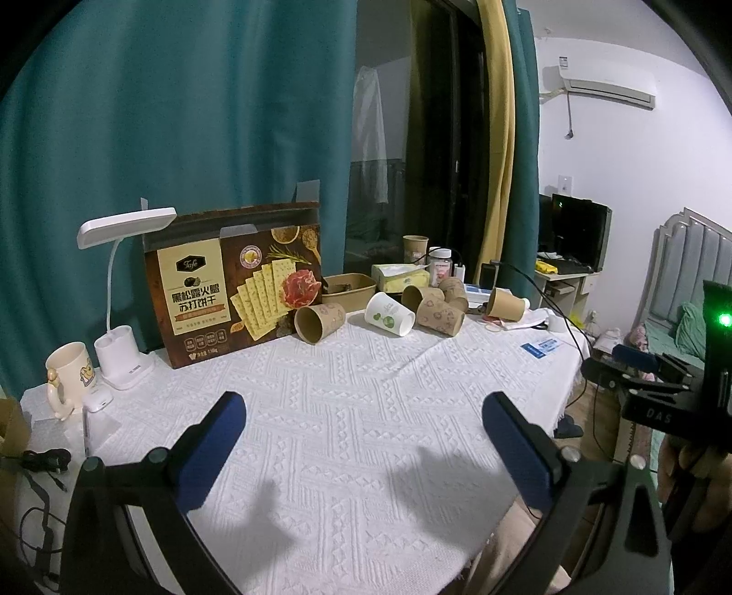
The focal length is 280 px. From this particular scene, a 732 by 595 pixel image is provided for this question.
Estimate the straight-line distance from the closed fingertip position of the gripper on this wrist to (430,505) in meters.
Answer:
0.209

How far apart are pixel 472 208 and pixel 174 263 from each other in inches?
46.94

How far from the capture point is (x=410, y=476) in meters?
0.272

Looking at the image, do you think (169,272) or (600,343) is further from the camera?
(600,343)

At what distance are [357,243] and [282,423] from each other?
50.60 inches

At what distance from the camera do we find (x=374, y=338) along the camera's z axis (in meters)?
0.552

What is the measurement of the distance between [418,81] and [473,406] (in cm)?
150.1

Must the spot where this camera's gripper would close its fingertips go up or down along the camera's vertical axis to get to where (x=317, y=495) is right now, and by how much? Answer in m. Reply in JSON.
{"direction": "down", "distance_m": 0.158}

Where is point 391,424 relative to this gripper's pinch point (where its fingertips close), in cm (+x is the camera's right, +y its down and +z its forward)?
(3.8, 11.4, 21.8)

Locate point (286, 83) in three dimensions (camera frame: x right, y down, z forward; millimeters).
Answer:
(-163, -484, 437)

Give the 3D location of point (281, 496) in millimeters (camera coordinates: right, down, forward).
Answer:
(-85, 194, 239)

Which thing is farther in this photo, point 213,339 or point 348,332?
point 348,332

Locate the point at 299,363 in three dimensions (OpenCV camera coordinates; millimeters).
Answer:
(-108, 90, 470)

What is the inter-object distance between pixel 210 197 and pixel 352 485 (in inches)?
21.67

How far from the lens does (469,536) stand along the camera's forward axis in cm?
19.5

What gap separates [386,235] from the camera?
4.890 ft

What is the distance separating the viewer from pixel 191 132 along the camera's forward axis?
0.381 metres

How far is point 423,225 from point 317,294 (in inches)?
37.29

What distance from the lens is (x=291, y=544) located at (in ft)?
0.618

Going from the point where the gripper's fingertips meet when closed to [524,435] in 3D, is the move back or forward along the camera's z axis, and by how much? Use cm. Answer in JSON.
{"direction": "back", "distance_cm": 5.6}

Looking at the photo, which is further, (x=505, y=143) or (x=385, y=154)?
(x=385, y=154)

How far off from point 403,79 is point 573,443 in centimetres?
211.7

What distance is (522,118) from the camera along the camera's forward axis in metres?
0.860

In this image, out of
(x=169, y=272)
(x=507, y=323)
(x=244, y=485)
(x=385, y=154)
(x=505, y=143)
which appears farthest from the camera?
(x=385, y=154)

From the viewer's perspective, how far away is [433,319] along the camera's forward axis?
0.555 meters

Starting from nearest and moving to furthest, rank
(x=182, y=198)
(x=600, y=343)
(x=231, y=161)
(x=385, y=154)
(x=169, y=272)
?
(x=169, y=272), (x=182, y=198), (x=231, y=161), (x=385, y=154), (x=600, y=343)

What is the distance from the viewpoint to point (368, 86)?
1.258m
